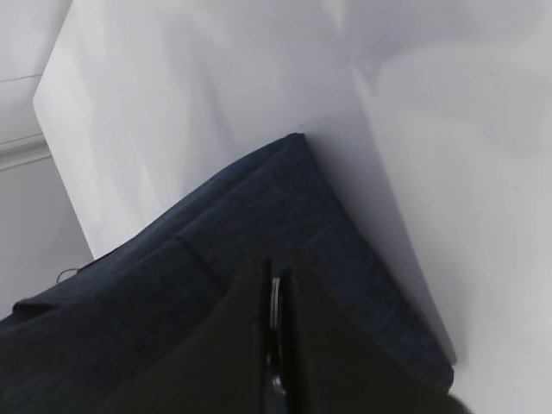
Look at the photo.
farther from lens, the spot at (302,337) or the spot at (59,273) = spot at (59,273)
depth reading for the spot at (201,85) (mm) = 273
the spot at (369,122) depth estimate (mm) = 186
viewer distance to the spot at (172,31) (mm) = 276
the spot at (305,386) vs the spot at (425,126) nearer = spot at (305,386)
